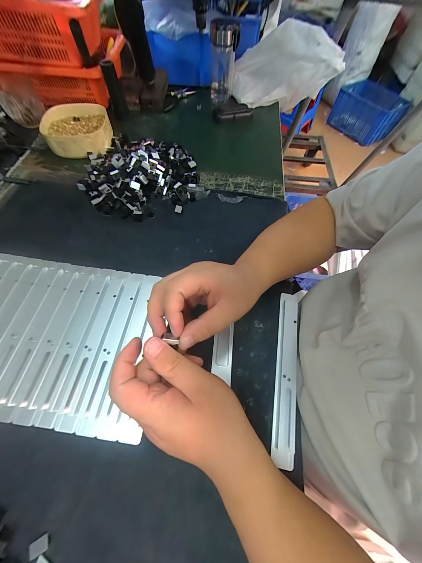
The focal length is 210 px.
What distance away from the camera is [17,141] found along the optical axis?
49.7cm

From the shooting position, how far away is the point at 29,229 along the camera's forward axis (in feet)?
1.23

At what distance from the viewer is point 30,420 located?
0.25 meters

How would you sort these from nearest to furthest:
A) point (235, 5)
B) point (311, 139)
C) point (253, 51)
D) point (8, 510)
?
point (8, 510)
point (253, 51)
point (235, 5)
point (311, 139)

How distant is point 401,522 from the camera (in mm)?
177

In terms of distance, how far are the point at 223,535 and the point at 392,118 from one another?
2.79m

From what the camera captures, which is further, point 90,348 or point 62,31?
point 62,31

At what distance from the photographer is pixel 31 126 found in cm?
53.0

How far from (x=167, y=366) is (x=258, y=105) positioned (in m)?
0.77

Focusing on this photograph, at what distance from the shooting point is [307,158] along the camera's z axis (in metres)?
1.57

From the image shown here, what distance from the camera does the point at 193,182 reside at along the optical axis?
45.4cm

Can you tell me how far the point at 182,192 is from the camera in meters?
0.42

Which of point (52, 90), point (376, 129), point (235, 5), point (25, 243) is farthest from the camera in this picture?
point (376, 129)

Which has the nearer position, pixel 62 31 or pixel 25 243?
pixel 25 243

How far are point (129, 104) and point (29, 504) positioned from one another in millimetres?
816

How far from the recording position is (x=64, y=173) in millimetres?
468

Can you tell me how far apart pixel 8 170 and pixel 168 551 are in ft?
2.27

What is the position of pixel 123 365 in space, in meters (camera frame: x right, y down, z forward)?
(-0.074, 0.072, 0.180)

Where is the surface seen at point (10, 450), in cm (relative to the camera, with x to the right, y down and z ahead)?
(-22.8, 19.2, 24.0)

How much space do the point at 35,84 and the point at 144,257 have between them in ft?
1.93

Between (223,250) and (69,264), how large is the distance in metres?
0.26

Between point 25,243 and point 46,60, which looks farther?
point 46,60

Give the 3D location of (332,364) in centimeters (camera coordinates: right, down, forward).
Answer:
(14.0, 9.5, 24.4)
